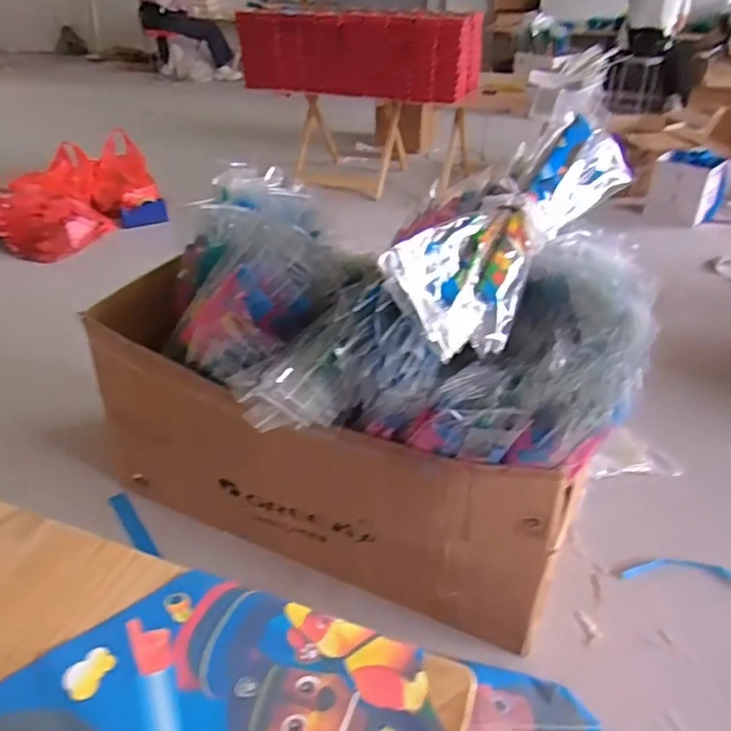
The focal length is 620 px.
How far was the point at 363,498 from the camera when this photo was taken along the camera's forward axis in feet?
3.489

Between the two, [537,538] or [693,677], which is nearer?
[537,538]

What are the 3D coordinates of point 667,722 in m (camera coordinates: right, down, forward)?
(0.528, 0.624, 1.090)

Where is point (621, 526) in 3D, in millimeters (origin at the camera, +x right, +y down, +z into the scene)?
(701, 442, 1709)

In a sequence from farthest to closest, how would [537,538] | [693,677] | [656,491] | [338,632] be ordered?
1. [656,491]
2. [693,677]
3. [537,538]
4. [338,632]

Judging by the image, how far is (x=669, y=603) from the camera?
1234 millimetres

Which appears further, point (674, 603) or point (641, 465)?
point (641, 465)

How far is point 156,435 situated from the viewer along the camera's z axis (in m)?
1.305

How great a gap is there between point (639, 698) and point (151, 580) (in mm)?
941

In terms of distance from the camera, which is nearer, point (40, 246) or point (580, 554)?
point (580, 554)

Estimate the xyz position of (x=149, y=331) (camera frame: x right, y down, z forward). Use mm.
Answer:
(-467, -73, 1353)

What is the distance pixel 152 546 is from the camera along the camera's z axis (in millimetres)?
1352

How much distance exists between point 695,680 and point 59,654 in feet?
3.678

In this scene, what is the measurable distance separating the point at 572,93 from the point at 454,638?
215.9cm

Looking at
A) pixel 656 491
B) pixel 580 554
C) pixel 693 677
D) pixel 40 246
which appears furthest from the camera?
pixel 40 246

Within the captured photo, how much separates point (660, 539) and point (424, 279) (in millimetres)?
1206

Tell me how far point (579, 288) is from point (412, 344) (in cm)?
30.1

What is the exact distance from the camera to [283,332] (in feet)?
3.726

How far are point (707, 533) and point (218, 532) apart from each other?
3.952ft

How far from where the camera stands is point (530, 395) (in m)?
0.801

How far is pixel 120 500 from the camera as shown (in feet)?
4.721

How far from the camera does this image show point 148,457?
54.01 inches

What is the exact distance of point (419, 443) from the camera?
35.29 inches
